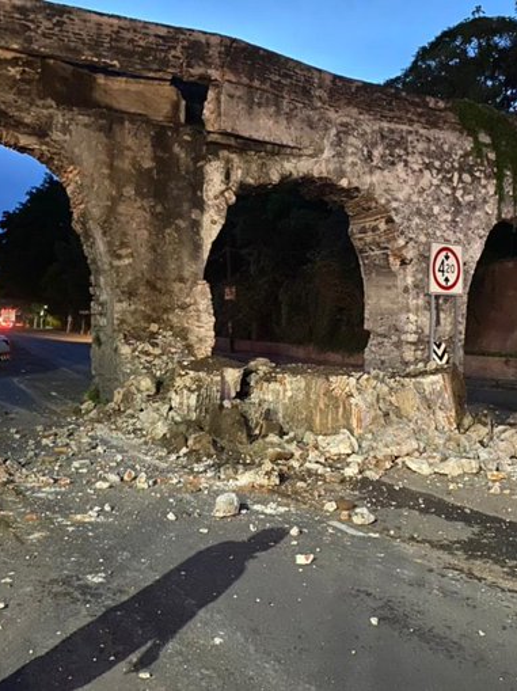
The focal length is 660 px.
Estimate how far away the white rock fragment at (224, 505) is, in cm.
443.2
